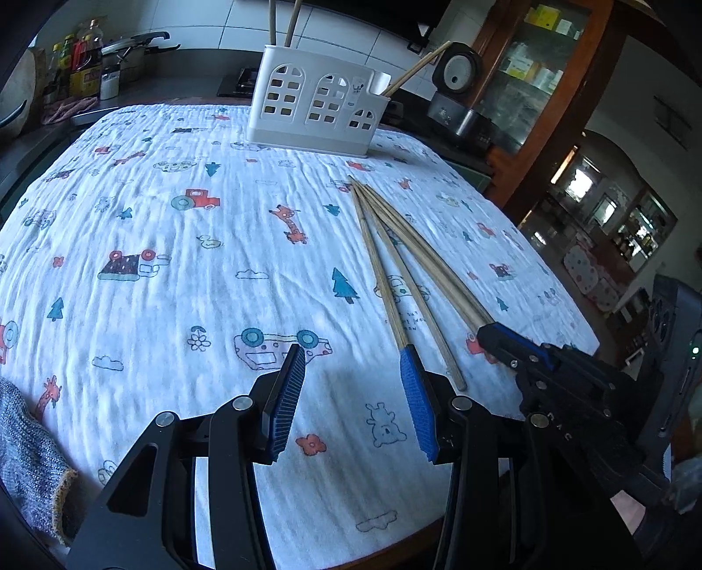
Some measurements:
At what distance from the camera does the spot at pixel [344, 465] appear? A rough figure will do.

11 cm.

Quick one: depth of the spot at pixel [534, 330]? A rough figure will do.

25 cm.

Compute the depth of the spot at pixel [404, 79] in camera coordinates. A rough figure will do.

30 cm.

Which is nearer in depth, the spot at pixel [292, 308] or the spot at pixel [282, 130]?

The spot at pixel [292, 308].

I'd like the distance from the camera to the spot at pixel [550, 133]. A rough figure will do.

77 cm.

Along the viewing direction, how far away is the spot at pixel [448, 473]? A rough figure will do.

12 cm.

